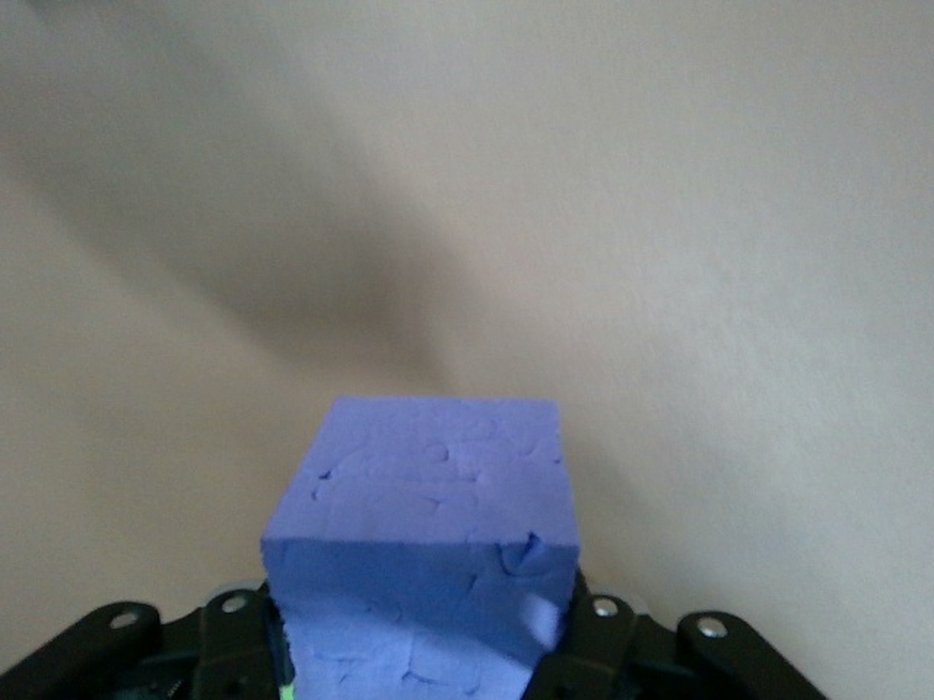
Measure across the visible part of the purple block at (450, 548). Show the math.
True size: about 5.9 cm
Endpoints: (261, 548), (578, 548)
Apparent size = 578 - 261 = 317 px
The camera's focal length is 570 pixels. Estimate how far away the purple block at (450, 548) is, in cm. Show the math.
Distance = focal length * true size / apparent size = 570 * 5.9 / 317 = 10.6 cm
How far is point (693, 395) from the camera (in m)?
0.27
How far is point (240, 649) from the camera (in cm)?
9.5
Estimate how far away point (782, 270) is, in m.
0.24
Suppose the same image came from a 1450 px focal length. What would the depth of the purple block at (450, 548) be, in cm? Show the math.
Distance = focal length * true size / apparent size = 1450 * 5.9 / 317 = 27.0 cm
